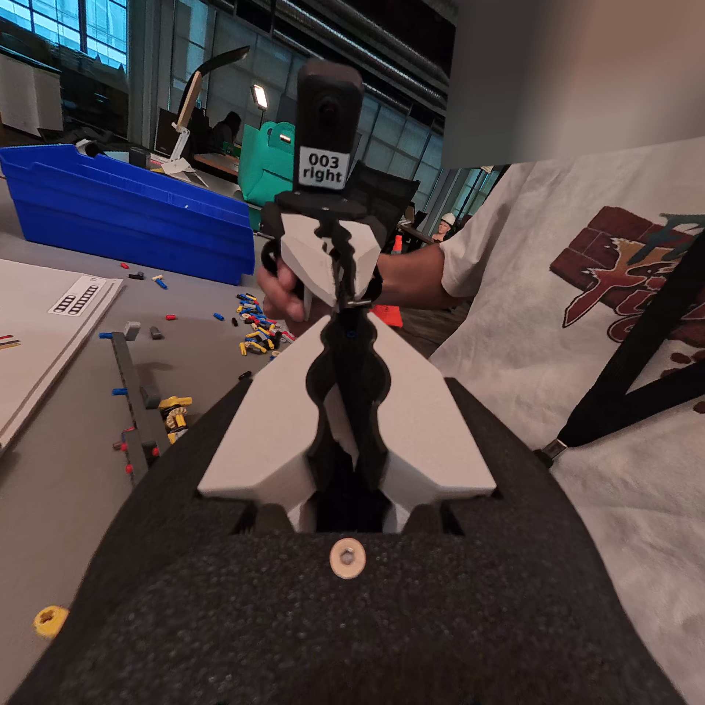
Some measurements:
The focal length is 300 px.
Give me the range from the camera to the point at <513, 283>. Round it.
27 centimetres
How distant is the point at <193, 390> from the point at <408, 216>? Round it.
500 centimetres
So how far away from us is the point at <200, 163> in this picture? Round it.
242 centimetres
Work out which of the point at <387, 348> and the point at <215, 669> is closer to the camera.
the point at <215, 669>
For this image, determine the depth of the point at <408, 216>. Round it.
466 centimetres
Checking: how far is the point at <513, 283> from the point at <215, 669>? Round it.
30 centimetres
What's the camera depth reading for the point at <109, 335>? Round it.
25 centimetres
